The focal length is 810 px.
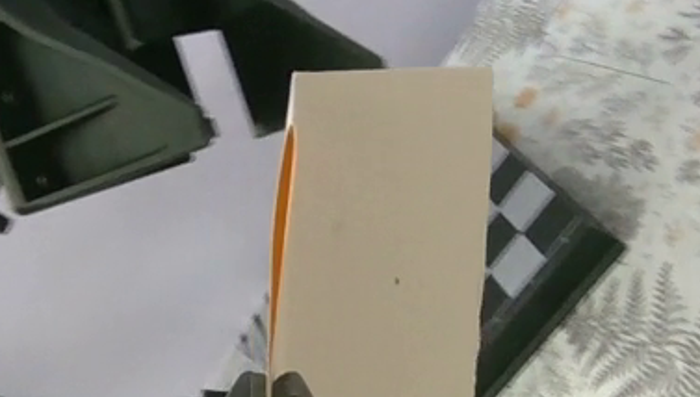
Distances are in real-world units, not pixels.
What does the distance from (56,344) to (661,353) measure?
644 mm

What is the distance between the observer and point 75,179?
0.270 metres

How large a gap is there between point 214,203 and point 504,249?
1.260 ft

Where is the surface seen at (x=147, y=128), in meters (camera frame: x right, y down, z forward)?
(-0.063, -0.021, 0.246)

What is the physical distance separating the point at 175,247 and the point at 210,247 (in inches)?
1.57

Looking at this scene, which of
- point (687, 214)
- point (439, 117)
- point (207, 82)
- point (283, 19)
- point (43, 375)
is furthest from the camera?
point (43, 375)

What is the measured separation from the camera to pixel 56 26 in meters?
0.256

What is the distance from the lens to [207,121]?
23.6cm

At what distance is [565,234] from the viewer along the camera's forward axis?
0.548 metres

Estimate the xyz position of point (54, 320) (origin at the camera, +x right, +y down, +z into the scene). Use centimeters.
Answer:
(-32.8, 13.4, 85.6)

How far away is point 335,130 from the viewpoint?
174 mm

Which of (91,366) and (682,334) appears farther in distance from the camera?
(91,366)

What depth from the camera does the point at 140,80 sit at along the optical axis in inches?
9.52

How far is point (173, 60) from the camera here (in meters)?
0.344

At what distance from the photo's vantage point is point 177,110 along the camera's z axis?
0.780 ft

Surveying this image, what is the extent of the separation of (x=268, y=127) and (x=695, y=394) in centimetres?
29.6

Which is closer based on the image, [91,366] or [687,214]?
[687,214]

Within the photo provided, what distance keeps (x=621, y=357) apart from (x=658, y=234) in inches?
3.29

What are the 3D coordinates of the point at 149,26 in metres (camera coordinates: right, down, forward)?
(-0.082, -0.069, 0.329)

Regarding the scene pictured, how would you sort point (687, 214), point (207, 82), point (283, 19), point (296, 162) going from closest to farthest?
point (296, 162) < point (283, 19) < point (687, 214) < point (207, 82)

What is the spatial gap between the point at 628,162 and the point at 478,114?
0.408 meters

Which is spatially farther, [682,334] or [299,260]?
[682,334]

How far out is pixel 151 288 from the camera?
0.886 metres
